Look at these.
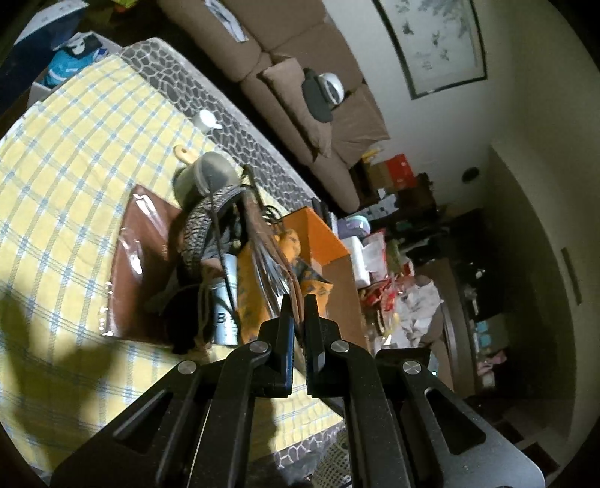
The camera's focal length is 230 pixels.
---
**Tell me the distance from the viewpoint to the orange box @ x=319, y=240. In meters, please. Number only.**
0.559

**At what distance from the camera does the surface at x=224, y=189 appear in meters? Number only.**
0.256

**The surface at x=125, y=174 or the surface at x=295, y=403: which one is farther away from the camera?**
surface at x=295, y=403

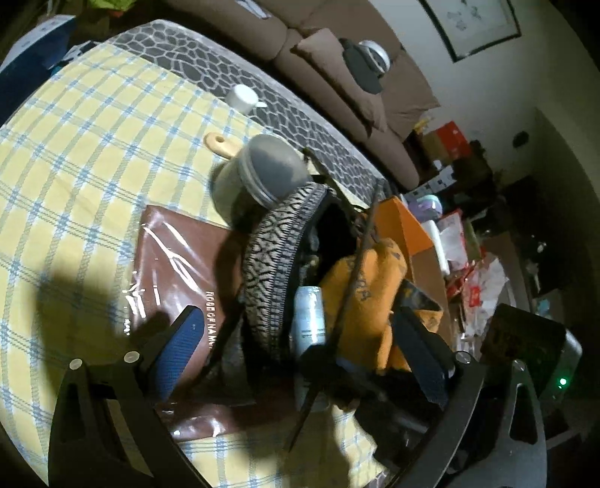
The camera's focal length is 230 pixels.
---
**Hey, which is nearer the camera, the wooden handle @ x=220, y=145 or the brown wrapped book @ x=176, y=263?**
brown wrapped book

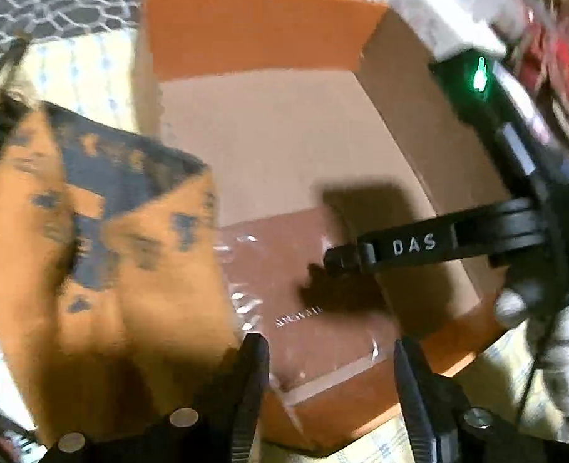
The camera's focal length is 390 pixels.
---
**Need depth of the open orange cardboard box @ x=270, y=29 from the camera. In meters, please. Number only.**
0.302

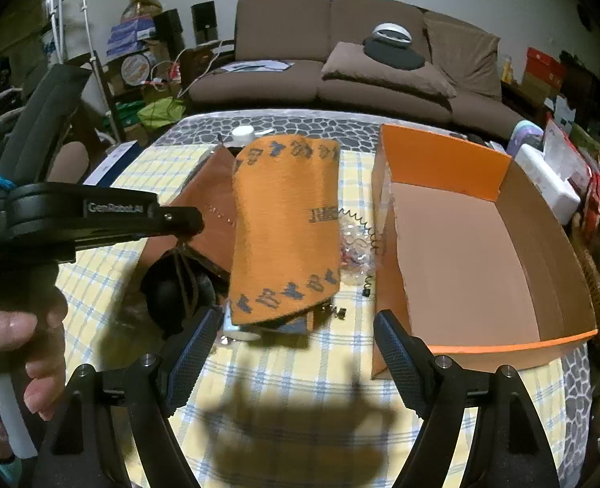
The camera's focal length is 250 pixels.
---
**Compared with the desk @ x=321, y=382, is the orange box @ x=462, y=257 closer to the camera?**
Nope

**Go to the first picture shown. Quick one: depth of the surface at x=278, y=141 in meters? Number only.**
1.086

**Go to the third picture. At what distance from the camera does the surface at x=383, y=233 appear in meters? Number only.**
0.162

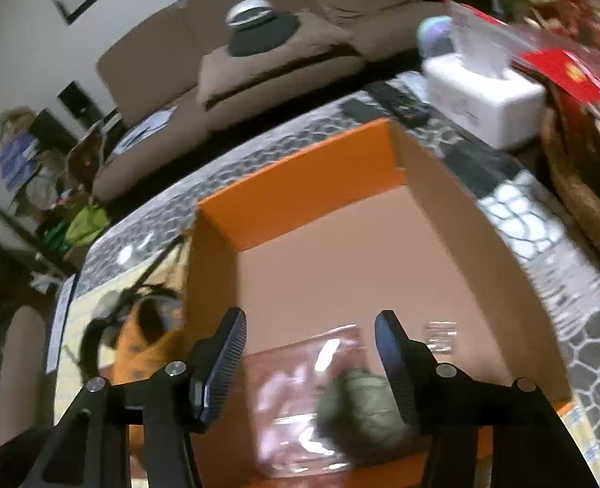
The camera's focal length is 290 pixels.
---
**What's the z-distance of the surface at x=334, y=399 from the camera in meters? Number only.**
0.204

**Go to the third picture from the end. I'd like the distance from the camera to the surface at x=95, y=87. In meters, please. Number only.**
0.278

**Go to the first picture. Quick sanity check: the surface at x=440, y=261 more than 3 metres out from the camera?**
Nope

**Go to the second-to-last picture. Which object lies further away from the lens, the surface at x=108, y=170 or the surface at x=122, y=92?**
surface at x=122, y=92

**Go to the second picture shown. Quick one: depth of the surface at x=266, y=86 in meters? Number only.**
0.365

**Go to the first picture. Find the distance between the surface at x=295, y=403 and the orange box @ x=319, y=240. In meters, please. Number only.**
0.367

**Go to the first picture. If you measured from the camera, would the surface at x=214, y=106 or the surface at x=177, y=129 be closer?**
surface at x=177, y=129

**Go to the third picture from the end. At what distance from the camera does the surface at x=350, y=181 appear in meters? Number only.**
0.323

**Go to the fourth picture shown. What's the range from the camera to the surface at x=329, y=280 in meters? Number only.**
0.165

